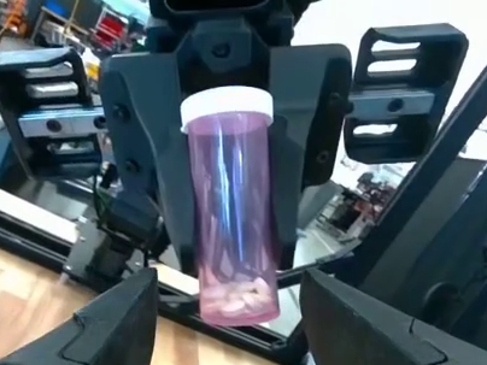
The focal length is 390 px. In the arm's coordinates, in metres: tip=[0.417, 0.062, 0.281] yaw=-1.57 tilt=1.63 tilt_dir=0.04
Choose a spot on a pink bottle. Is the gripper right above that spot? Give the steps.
Pink bottle: at (227, 113)
Going straight down, the gripper lands at: (237, 288)
Offset right in the image ~ -0.025 m
Offset up in the image ~ 0.010 m
Image right, in the arm's axes = (cos(yaw), sin(yaw)) = (cos(-1.57), sin(-1.57)) = (0.001, -1.000)
Image up, in the arm's axes = (-sin(yaw), cos(yaw)) = (1.000, 0.001)
Move = offset right * image right + offset up * image up = -0.025 * (0.001, -1.000) + 0.010 * (1.000, 0.001) = (0.010, 0.025) m
Goal = tip + move = (0.417, 0.062) + (0.010, 0.025) = (0.427, 0.087) m
Distance to move = sqrt(0.010**2 + 0.025**2) = 0.027 m
Lined up (within 0.02 m)? 0.027 >= 0.02, so no
